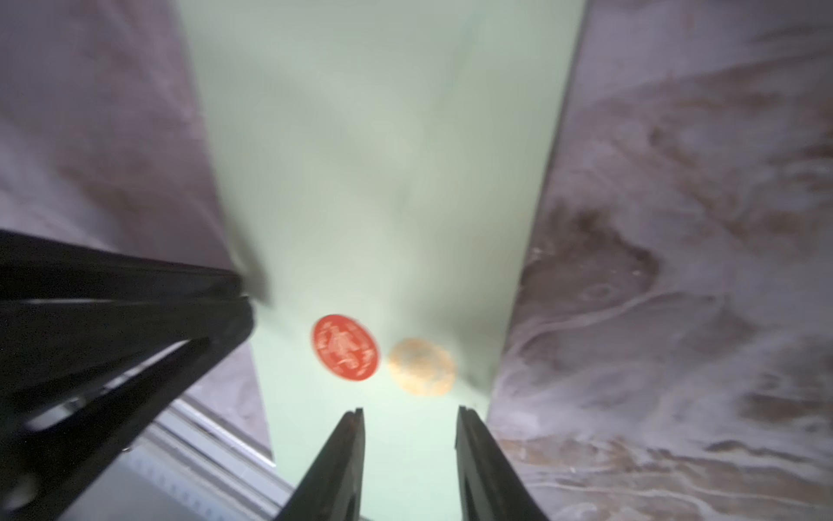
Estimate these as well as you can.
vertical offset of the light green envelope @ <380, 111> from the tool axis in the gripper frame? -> up by 0.086 m
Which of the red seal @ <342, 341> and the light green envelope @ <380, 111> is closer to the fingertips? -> the red seal
